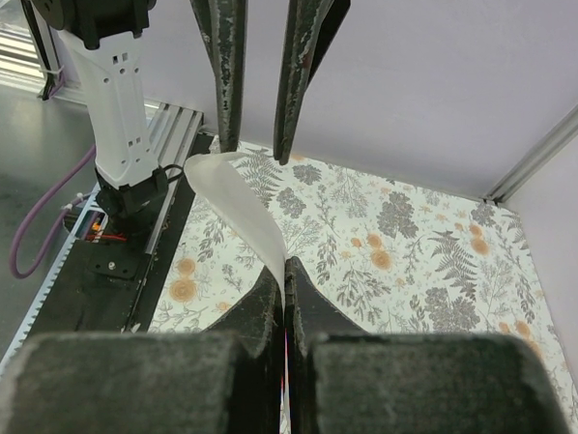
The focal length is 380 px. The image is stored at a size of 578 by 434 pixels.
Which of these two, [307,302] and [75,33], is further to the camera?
[75,33]

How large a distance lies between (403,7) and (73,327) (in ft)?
2.276

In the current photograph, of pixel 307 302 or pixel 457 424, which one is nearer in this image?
pixel 457 424

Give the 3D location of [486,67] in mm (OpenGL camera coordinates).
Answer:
(358, 271, -681)

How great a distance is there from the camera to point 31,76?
2.488 ft

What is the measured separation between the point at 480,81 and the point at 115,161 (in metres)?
0.647

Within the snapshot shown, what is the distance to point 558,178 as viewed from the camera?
30.32 inches

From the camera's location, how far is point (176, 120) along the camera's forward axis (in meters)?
0.789

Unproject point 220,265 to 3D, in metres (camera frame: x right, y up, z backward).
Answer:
(-0.111, -0.079, -0.618)

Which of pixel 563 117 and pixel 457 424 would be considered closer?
pixel 457 424

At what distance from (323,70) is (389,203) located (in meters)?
0.298

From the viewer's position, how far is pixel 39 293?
1.715 ft

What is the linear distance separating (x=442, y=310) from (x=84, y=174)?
0.672 m

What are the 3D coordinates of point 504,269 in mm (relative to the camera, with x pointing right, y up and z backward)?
(435, -105, -758)

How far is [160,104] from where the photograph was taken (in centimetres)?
80.3

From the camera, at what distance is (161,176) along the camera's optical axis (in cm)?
52.8

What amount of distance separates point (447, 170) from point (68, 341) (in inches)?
37.37

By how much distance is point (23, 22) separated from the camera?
850 mm

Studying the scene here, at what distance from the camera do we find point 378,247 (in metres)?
0.715

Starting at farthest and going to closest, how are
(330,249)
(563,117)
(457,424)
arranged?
1. (563,117)
2. (330,249)
3. (457,424)

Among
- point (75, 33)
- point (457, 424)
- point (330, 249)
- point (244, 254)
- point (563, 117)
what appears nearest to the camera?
point (457, 424)

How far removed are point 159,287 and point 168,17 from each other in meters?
0.468

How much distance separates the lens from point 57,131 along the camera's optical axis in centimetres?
69.7
